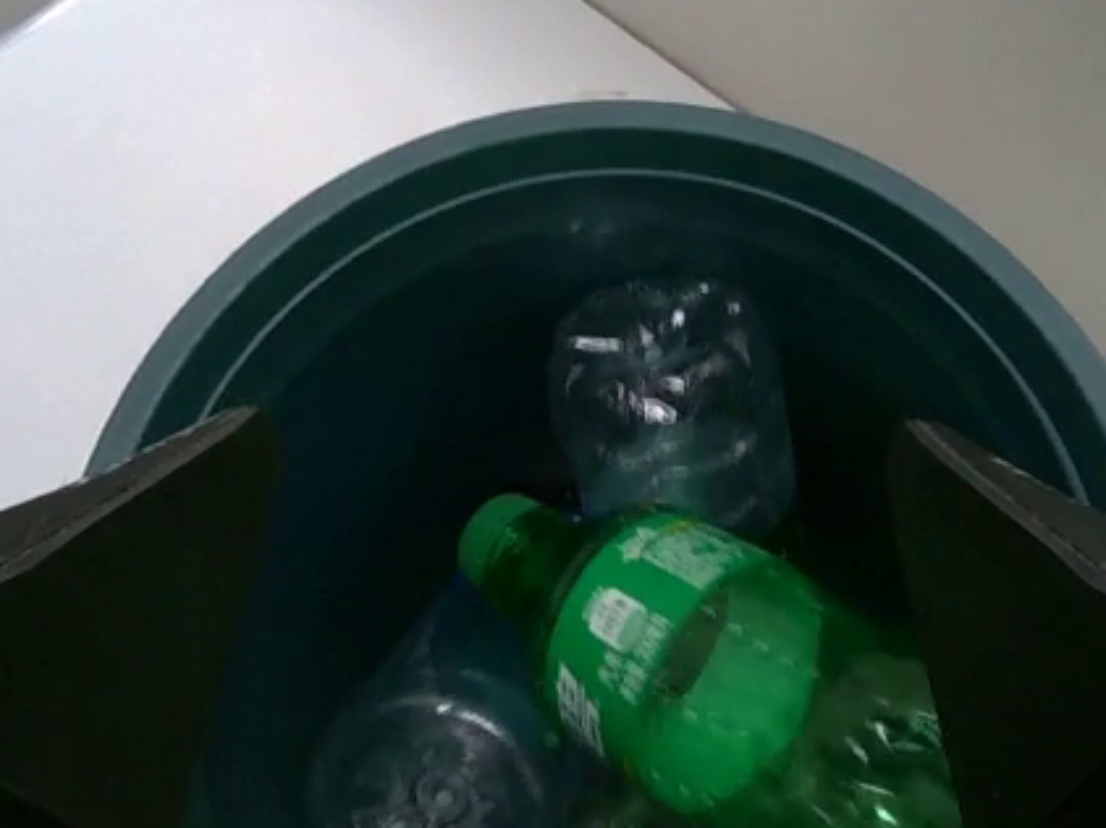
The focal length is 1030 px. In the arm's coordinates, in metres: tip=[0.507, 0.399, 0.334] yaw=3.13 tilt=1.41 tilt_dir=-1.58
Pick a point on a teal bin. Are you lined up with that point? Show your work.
Teal bin: pixel (677, 134)
Going straight down, the gripper lands at: (590, 750)
Offset right in the image ~ 0.020 m
Offset up in the image ~ 0.108 m
Image right, in the arm's axes = (cos(yaw), sin(yaw)) = (cos(3.13), sin(3.13)) = (-1.000, 0.012)
Image up, in the arm's axes = (-sin(yaw), cos(yaw)) = (-0.012, -1.000)
Move = offset right * image right + offset up * image up = 0.020 * (-1.000, 0.012) + 0.108 * (-0.012, -1.000) = (-0.021, -0.108) m
Goal = tip + move = (0.507, 0.399) + (-0.021, -0.108) = (0.486, 0.291) m
Distance to move = sqrt((-0.021)**2 + (-0.108)**2) = 0.110 m
Lined up (within 0.02 m)? 0.110 >= 0.02, so no
